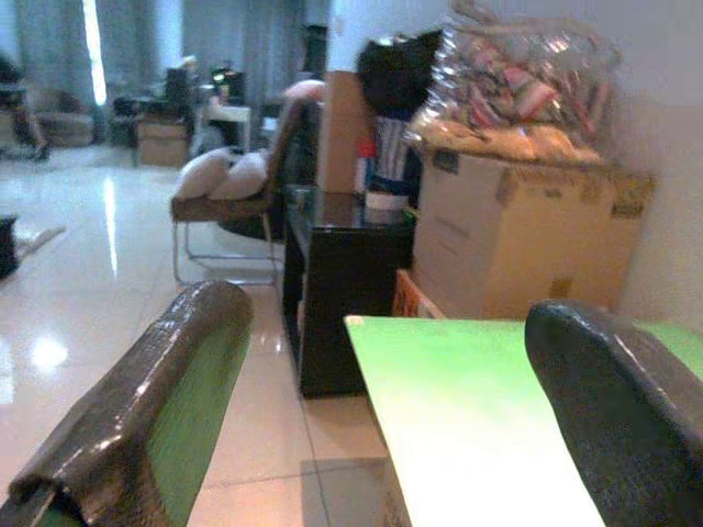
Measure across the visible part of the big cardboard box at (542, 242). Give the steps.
Real span ≈ 43.8 cm
Edges: (417, 231), (632, 251)
Apparent span = sqrt((632 - 417)^2 + (251 - 231)^2) = 216 px
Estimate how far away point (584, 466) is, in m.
0.081
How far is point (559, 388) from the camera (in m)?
0.089
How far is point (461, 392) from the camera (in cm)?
52.6
